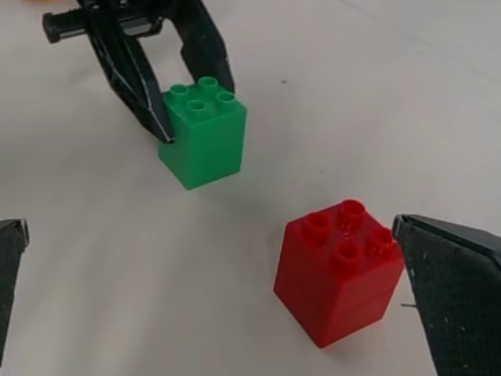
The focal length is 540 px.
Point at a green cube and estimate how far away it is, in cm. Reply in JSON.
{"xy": [206, 114], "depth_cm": 24.2}
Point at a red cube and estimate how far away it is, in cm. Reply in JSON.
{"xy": [340, 261], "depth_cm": 17.5}
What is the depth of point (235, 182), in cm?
26.7
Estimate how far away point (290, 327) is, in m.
0.203
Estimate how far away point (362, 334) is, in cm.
20.0
